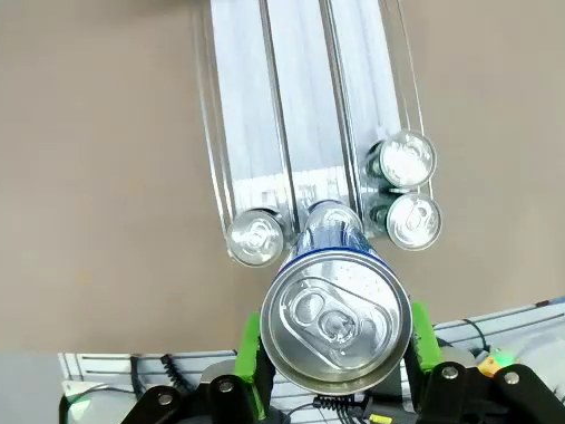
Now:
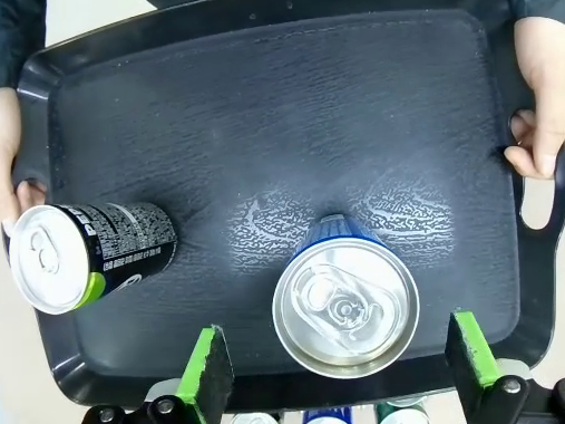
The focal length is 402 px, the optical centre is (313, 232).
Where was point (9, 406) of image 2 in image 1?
out of view
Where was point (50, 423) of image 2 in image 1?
[27, 323]
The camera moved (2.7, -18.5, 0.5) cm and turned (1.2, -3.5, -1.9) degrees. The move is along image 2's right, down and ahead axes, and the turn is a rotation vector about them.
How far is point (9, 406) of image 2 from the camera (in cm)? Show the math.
In image 1: out of view, so can't triangulate
Estimated depth ≈ 52.9 cm
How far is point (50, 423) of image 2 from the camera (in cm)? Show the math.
In image 1: (27, 323)
Lens distortion: too large to triangulate
Estimated depth ≈ 52.6 cm
